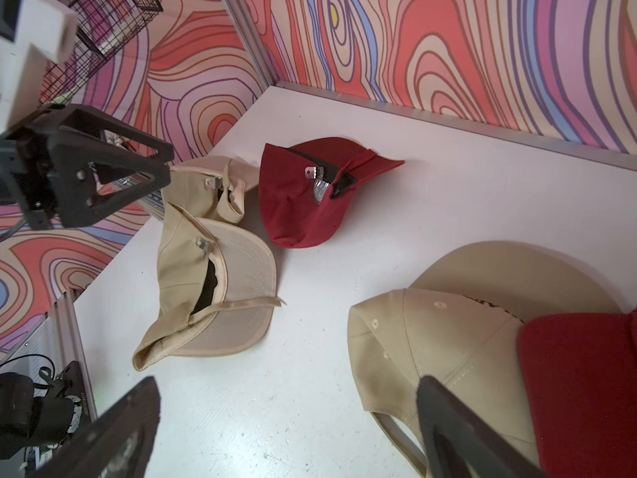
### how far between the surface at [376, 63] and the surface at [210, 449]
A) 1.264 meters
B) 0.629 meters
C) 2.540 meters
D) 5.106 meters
B

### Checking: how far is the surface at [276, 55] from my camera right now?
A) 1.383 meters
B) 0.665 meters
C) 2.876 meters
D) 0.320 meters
B

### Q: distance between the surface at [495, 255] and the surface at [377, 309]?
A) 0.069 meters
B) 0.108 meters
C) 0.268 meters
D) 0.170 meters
D

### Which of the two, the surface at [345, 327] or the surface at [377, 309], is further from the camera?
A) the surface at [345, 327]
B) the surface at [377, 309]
A

